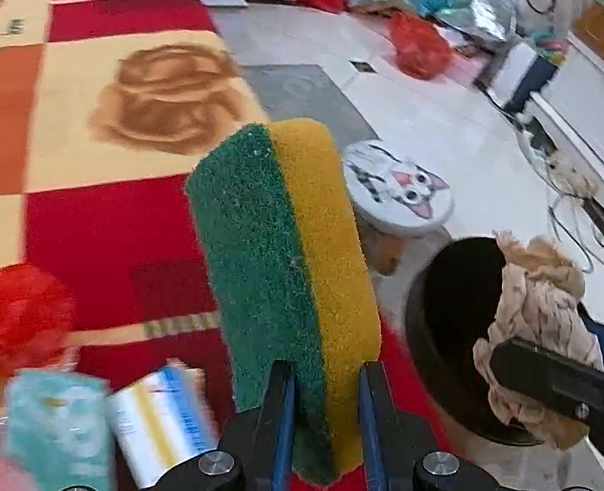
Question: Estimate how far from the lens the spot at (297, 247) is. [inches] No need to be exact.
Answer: 4 in

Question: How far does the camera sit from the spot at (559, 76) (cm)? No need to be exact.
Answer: 150 cm

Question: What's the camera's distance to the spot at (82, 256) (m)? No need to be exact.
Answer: 0.29 m

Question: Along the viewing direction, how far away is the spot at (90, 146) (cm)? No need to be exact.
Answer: 36 cm

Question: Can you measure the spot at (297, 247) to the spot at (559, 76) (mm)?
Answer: 1830 mm

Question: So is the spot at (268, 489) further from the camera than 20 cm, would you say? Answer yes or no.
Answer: no

